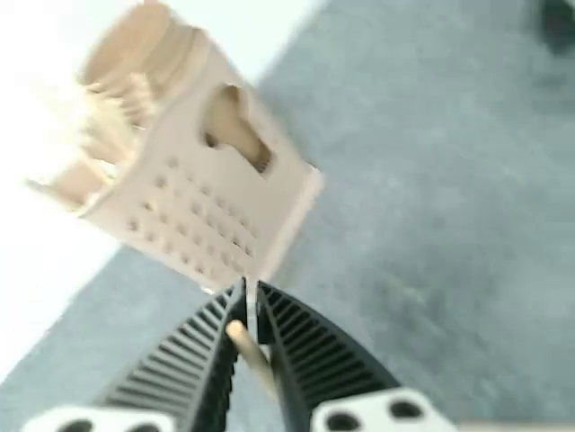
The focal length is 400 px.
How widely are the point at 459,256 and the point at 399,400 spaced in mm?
193

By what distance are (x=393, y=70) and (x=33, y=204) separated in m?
0.376

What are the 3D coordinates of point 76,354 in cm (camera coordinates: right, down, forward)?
(-20.7, 13.3, 40.2)

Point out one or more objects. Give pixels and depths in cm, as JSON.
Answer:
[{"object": "basket", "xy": [193, 203], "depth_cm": 25.3}]

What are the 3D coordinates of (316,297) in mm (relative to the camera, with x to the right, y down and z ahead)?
(21, 55, 286)

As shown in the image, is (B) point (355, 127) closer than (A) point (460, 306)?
No

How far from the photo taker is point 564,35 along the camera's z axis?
10.69 inches

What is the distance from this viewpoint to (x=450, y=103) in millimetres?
296

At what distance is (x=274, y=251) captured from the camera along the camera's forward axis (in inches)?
12.57

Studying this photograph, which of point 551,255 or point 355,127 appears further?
point 355,127

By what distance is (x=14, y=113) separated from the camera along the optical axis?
1.230 feet

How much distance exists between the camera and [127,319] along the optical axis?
15.11 inches

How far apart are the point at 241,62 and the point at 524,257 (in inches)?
14.36

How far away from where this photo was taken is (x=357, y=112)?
34.0 cm

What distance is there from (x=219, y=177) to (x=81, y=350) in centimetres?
25.9

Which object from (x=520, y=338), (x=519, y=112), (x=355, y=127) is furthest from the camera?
(x=355, y=127)

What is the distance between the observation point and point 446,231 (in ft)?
0.847

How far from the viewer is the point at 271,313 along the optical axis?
0.111m
